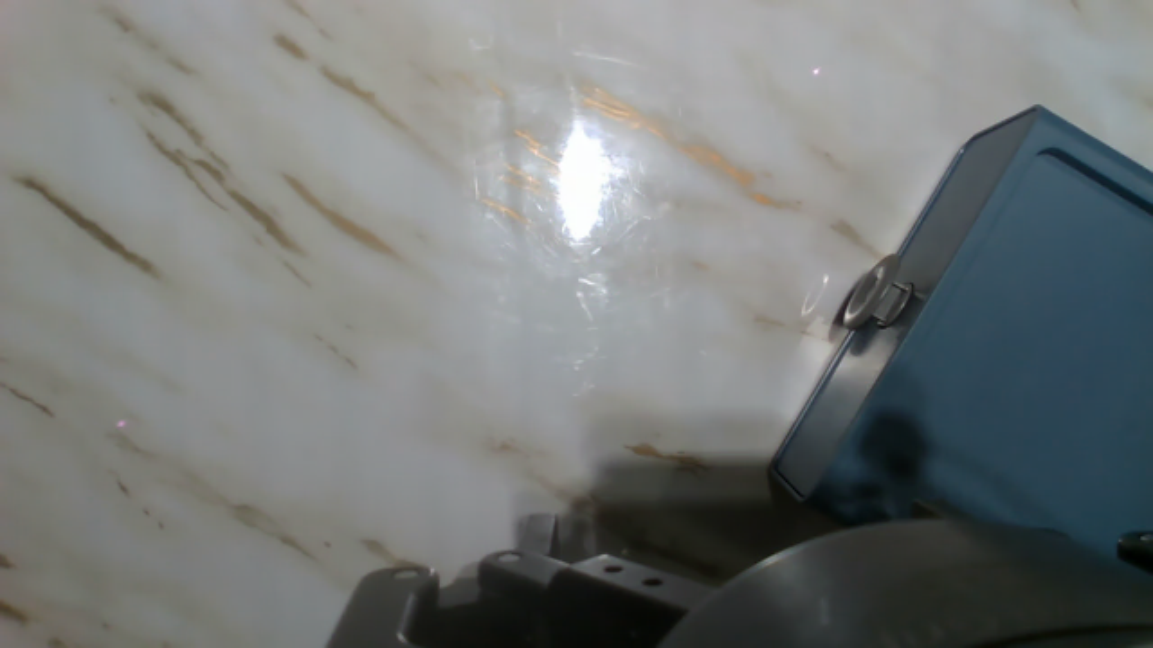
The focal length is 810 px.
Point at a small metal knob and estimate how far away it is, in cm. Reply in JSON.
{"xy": [878, 297], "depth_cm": 37.6}
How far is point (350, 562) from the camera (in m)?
0.43
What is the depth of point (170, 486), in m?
0.43
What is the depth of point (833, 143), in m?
0.42
